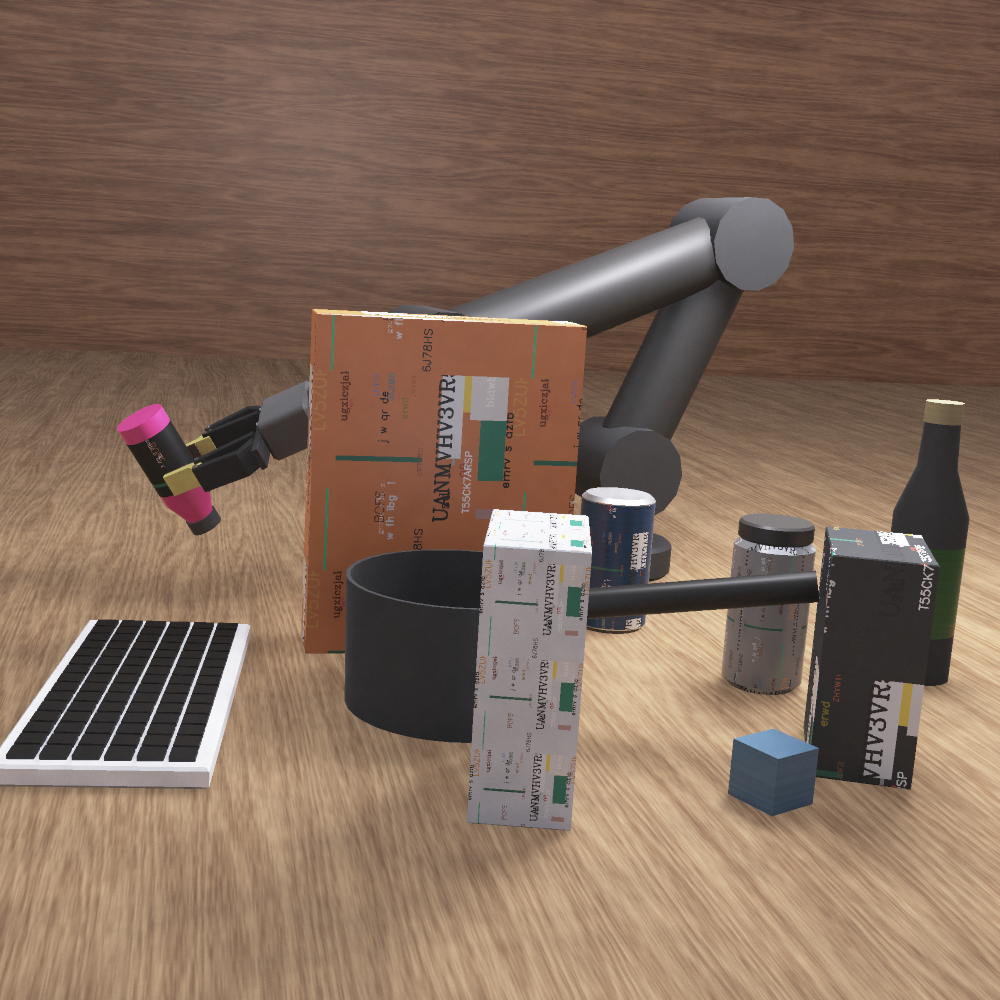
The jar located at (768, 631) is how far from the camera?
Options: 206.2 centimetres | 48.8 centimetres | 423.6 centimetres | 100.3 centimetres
100.3 centimetres
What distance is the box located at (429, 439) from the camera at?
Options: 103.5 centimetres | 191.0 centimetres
103.5 centimetres
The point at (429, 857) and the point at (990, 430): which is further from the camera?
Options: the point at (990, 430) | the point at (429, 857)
the point at (990, 430)
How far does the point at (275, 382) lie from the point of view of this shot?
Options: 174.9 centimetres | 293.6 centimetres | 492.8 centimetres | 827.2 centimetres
293.6 centimetres
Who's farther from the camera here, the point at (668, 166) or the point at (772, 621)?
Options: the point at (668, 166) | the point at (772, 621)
the point at (668, 166)
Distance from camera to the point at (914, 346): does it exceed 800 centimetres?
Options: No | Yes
No
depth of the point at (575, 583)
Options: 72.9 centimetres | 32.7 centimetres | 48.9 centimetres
72.9 centimetres
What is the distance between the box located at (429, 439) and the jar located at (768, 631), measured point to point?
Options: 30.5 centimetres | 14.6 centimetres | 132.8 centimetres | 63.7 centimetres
30.5 centimetres
